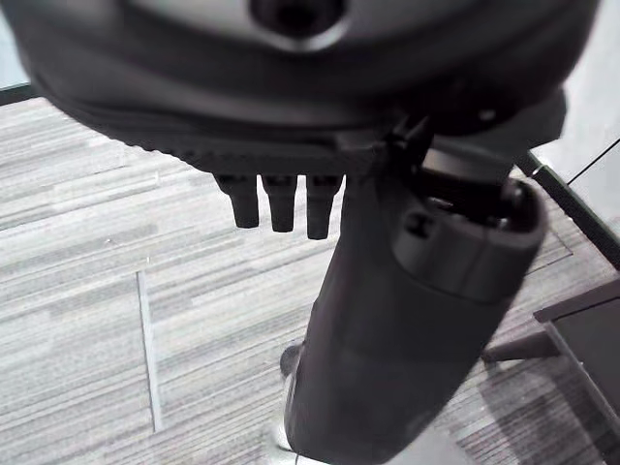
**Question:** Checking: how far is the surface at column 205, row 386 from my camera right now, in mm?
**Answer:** 542 mm.

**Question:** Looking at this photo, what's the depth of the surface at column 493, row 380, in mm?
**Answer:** 586 mm.

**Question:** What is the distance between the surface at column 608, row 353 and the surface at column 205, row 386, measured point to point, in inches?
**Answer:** 23.0 in.

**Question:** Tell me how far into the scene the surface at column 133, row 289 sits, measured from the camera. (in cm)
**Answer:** 63.3 cm.

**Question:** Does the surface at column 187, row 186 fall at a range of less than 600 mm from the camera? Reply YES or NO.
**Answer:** NO.

